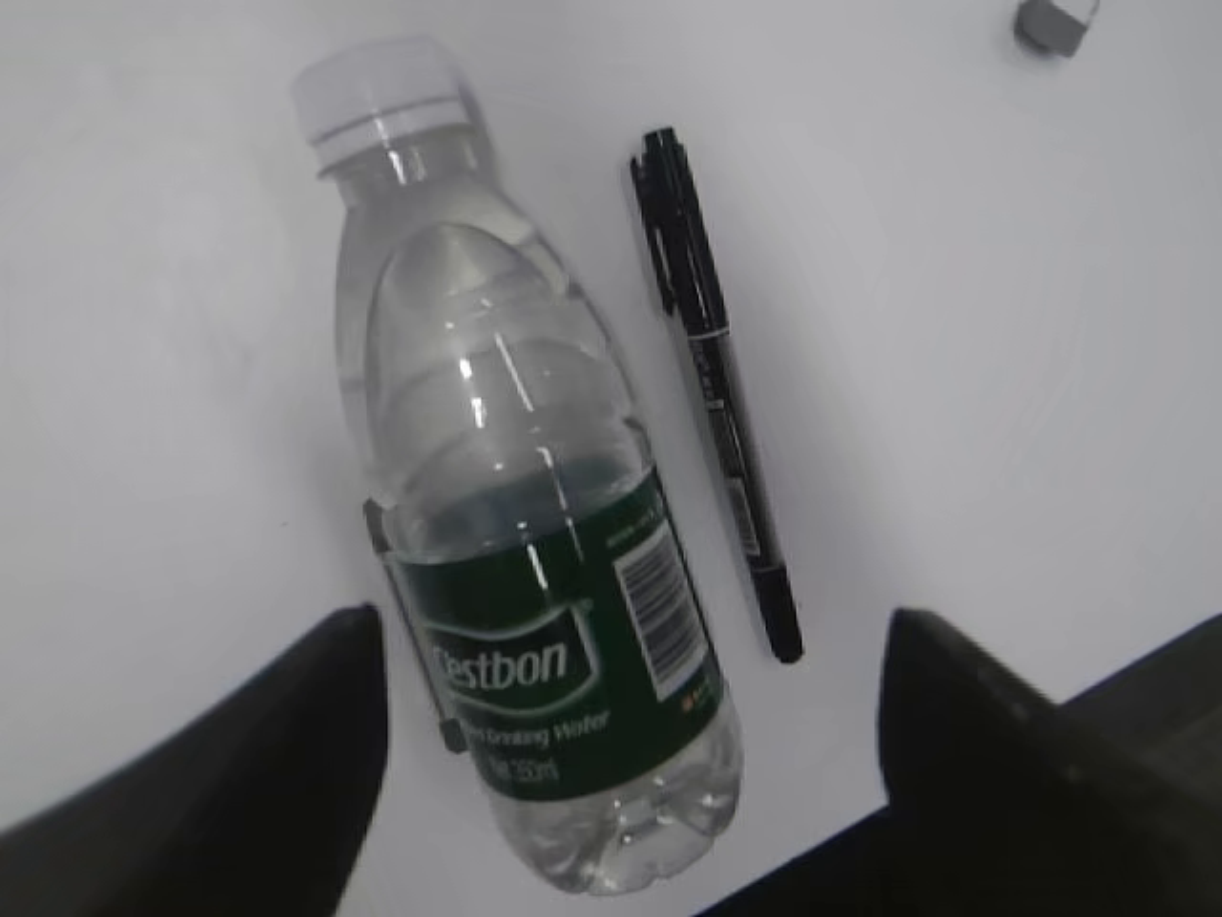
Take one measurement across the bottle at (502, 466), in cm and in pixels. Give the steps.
Real span ≈ 5.5 cm
Endpoints: (383, 505), (639, 422)
Span in pixels = sqrt((639 - 383)^2 + (505 - 422)^2) = 269 px
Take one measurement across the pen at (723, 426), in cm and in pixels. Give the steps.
Real span ≈ 13.7 cm
Endpoints: (650, 134), (782, 660)
Span in pixels = sqrt((782 - 650)^2 + (660 - 134)^2) = 542 px
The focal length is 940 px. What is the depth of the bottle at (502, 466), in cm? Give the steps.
Depth = focal length * real span / span in pixels = 940 * 5.5 / 269 = 19.2 cm
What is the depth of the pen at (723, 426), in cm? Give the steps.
Depth = focal length * real span / span in pixels = 940 * 13.7 / 542 = 23.8 cm
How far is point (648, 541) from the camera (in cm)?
18.9
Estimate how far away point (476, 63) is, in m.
0.213
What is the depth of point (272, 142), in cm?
20.8
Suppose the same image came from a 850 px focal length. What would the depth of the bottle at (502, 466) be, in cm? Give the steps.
Depth = focal length * real span / span in pixels = 850 * 5.5 / 269 = 17.4 cm
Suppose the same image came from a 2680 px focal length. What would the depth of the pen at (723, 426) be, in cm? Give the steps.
Depth = focal length * real span / span in pixels = 2680 * 13.7 / 542 = 67.7 cm
